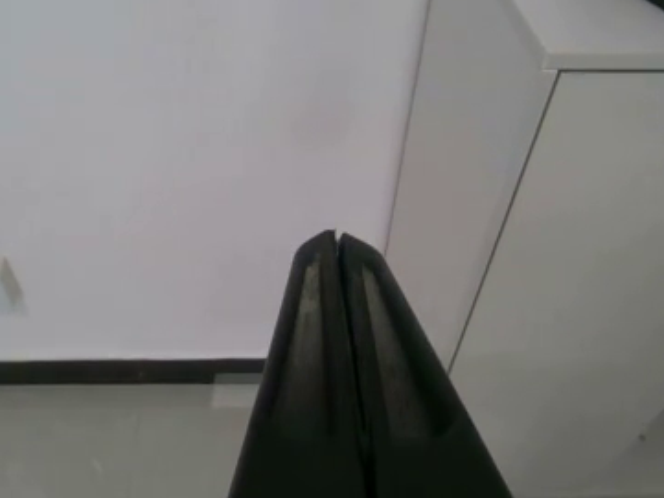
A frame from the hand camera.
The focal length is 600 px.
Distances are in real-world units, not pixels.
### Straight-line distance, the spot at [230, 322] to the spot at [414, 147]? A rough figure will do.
around 49 cm

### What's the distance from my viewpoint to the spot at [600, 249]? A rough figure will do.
around 50 cm

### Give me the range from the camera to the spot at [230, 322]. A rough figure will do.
around 106 cm

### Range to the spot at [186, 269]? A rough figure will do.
around 96 cm

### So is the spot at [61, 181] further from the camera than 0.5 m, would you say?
yes

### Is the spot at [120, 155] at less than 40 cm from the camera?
no

